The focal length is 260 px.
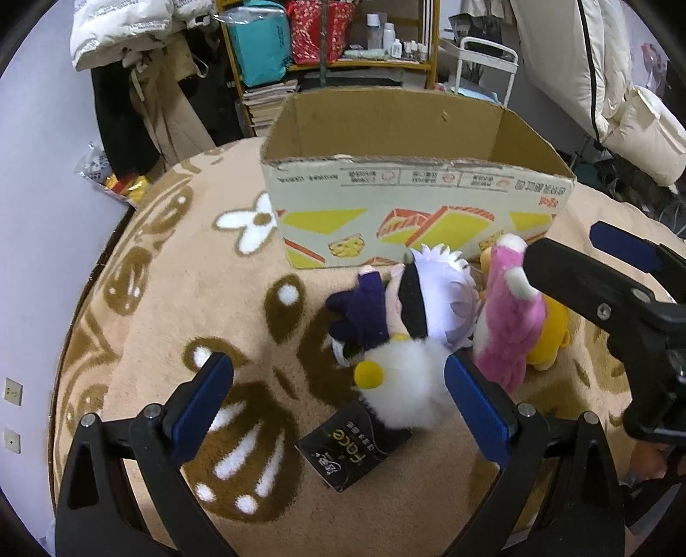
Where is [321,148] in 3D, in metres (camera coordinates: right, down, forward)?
(-0.020, -0.147, 0.271)

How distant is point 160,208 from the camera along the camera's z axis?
326 mm

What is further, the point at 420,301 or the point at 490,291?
the point at 420,301

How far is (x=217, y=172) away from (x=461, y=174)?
332 millimetres

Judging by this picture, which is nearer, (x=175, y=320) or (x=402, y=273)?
(x=402, y=273)

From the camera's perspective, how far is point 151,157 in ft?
2.30

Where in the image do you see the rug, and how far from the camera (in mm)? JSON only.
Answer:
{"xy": [180, 300], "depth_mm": 223}

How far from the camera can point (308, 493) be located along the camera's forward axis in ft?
0.47

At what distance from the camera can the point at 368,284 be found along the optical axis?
19.2 cm

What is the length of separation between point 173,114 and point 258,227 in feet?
2.72

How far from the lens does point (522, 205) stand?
164 millimetres

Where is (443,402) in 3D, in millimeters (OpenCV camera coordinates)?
(58, 69, 128)

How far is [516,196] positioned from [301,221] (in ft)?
0.53

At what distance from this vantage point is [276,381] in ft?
0.61

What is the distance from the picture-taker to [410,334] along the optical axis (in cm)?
16.4

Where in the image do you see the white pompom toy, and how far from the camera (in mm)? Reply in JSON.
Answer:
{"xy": [405, 386], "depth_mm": 130}

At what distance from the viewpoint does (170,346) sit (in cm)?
19.9

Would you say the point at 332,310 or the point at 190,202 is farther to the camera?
the point at 190,202

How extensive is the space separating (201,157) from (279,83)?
54.8cm
